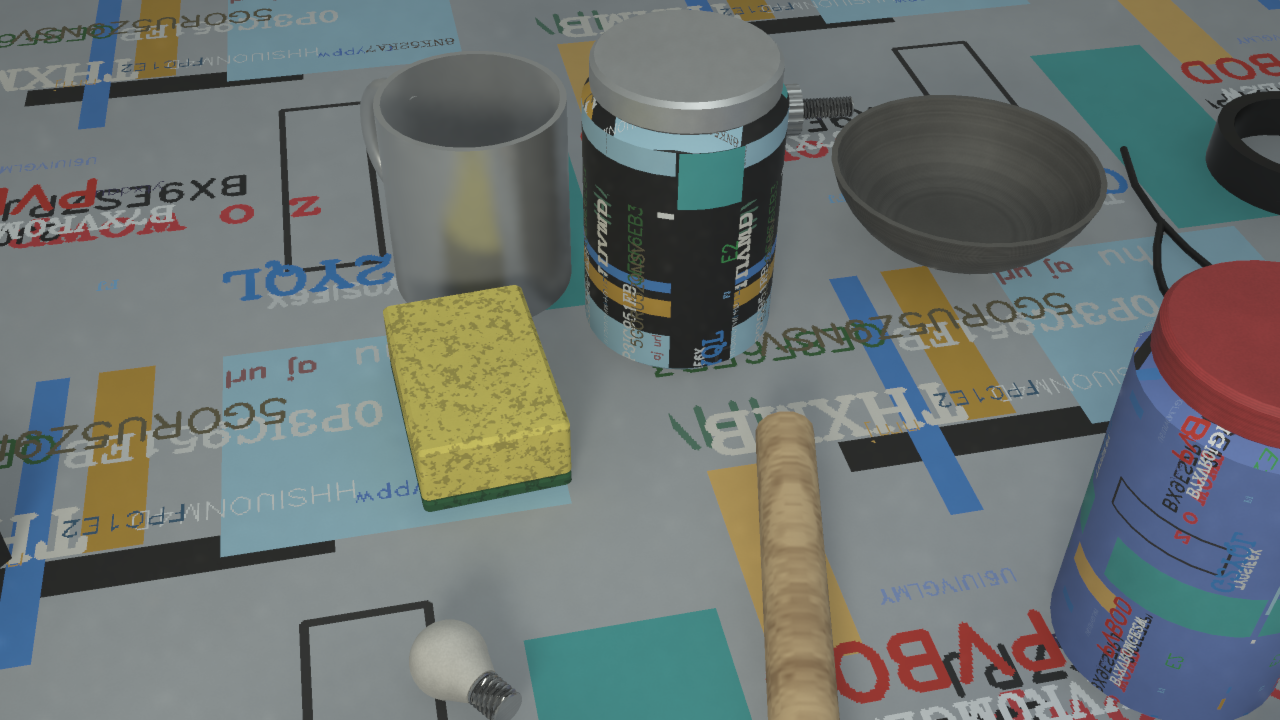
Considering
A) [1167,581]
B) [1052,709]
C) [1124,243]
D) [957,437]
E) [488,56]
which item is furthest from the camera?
[1124,243]

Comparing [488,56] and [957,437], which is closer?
[957,437]

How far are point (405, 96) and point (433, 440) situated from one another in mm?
186

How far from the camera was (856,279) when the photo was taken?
2.227ft

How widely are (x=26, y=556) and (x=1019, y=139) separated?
519 millimetres

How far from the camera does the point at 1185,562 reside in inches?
17.11

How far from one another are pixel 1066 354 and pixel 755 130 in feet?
0.65

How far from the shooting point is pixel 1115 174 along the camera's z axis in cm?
75.1

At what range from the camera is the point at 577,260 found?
0.69m

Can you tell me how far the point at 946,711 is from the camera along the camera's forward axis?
1.612 feet

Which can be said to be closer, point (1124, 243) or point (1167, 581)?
point (1167, 581)

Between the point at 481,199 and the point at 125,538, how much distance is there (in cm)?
20.4

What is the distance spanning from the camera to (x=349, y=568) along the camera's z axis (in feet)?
1.76

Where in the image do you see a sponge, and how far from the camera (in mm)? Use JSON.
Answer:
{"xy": [477, 398], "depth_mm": 560}

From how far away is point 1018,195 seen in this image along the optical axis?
719 millimetres

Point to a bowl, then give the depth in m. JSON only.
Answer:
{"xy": [967, 181], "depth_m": 0.731}

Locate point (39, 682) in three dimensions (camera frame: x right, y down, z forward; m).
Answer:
(-0.219, 0.117, 0.496)

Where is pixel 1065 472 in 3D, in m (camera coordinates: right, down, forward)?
(0.182, 0.048, 0.581)

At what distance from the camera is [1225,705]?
1.557 ft
